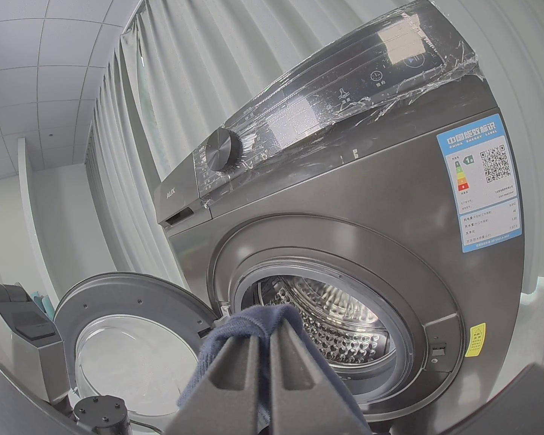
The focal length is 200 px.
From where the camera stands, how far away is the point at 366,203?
18.4cm

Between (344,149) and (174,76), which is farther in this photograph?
(174,76)

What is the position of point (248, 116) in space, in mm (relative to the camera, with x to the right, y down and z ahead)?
(-30, -129, 231)

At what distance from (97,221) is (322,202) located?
15.230ft

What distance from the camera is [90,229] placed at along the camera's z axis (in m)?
2.994

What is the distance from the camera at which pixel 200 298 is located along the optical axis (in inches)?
17.37

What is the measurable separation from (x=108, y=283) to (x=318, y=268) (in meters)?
0.399

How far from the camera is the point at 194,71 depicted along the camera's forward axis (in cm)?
95.0

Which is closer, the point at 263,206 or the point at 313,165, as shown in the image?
the point at 313,165

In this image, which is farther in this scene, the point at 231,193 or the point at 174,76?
the point at 174,76

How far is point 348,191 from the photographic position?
19.0cm

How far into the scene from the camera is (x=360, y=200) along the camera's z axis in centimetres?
18.6

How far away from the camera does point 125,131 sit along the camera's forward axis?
1440 millimetres

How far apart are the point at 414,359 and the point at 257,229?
288mm

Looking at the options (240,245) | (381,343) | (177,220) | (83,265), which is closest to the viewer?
(240,245)

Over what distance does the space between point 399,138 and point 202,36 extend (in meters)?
1.314

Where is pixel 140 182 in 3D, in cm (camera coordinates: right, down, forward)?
(-115.5, -30.5, 149.1)

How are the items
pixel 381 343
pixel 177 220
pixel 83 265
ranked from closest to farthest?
1. pixel 177 220
2. pixel 381 343
3. pixel 83 265

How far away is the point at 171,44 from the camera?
0.975 metres

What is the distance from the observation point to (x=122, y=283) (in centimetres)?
31.7

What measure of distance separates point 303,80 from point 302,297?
0.631 meters

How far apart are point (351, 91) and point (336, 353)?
601mm

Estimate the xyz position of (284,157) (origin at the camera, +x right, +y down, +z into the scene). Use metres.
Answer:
(0.014, -0.067, 0.212)
